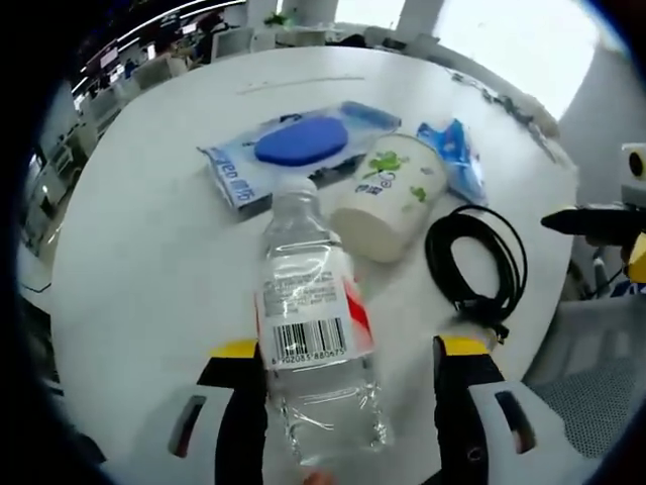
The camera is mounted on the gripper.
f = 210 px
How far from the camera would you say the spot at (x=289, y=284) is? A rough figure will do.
9 cm.
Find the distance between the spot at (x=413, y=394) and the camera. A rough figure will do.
12 cm.
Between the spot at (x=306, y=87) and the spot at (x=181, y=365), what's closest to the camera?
The spot at (x=181, y=365).
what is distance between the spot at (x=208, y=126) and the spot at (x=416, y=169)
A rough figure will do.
29 cm.
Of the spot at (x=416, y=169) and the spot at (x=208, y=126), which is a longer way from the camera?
The spot at (x=208, y=126).
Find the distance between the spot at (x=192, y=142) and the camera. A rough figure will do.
21 cm.
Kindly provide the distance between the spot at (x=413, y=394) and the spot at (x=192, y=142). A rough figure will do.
36 cm.
